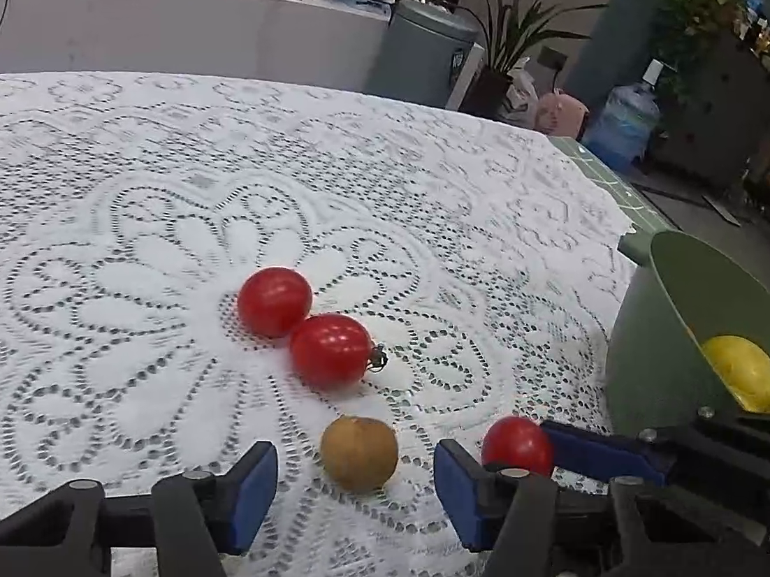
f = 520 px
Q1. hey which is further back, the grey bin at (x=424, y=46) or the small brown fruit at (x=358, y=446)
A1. The grey bin

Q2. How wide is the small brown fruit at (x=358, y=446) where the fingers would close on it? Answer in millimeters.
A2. Approximately 26 mm

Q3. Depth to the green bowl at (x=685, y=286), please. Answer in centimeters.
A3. Approximately 29.1 cm

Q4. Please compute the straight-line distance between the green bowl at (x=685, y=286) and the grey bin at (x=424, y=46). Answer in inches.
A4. Approximately 49.9 in

